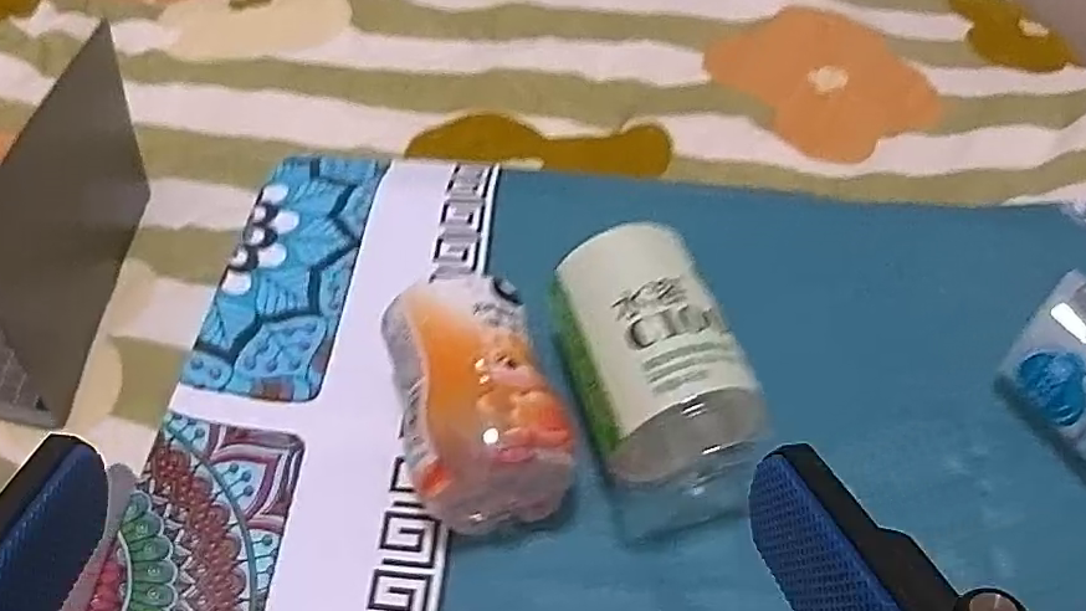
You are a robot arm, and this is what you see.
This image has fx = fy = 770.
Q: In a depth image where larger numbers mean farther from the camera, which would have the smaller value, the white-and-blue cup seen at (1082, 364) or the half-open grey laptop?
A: the white-and-blue cup
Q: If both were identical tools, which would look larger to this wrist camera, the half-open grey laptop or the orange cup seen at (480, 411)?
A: the orange cup
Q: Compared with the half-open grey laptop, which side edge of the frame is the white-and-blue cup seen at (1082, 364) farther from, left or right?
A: left
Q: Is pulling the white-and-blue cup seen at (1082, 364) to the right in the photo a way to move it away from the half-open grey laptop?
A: yes
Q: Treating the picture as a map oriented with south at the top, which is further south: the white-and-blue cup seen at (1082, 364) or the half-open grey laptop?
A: the half-open grey laptop
